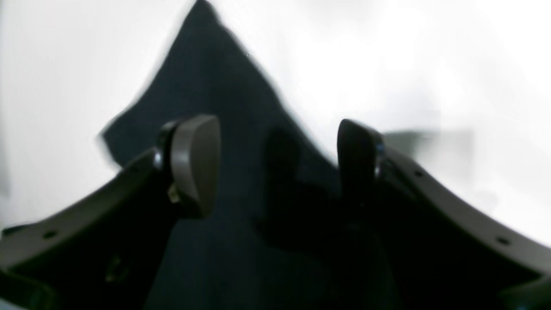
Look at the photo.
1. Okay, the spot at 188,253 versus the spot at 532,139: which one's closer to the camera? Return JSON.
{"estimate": "spot at 532,139"}
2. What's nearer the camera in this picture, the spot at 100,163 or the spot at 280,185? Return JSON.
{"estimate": "spot at 280,185"}
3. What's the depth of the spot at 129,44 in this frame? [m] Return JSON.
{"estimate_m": 0.232}
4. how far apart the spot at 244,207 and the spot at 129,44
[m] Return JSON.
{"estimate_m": 0.197}
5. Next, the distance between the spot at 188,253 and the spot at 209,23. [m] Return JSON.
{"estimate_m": 0.206}
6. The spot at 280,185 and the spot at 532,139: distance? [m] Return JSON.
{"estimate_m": 0.147}
